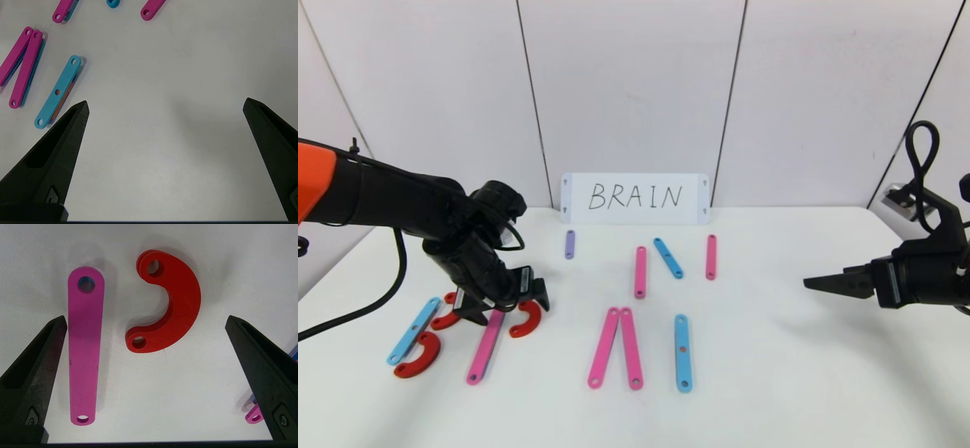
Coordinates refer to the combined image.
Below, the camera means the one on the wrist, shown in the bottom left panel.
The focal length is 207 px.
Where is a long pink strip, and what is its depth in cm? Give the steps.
Position in the image: (85, 346)
Edge pixels: (68, 346), (100, 346)
Size in the image = 100 - 68 = 32 px
Real size ≈ 2.0 cm
Depth = focal length · real size / size in the image = 207 · 2.0 / 32 = 12.9 cm
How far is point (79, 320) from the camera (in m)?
0.12
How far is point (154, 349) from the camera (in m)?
0.14
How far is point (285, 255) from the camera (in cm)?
13.1
